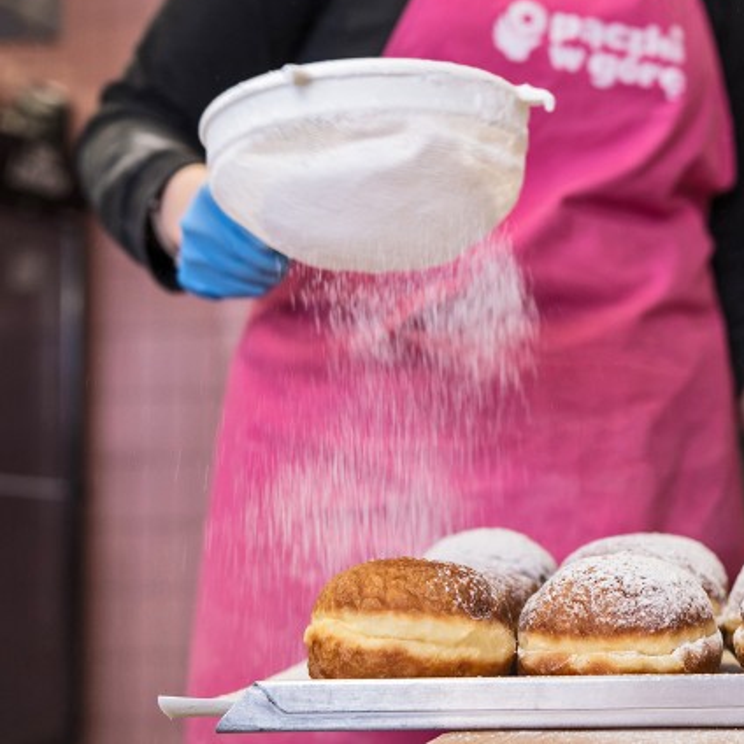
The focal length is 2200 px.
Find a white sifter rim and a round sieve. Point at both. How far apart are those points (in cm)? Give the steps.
White sifter rim: pixel (364, 71), depth: about 122.2 cm
Round sieve: pixel (369, 160), depth: about 124.1 cm
Offset in the image plane: about 4.8 cm
Depth offset = 124.1 - 122.2 = 1.9 cm
Distance = sqrt(offset in the image plane^2 + depth offset^2) = sqrt(4.8^2 + 1.9^2) = 5.2 cm
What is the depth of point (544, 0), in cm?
164.1
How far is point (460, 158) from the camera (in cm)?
126.8
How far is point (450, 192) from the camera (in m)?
1.290
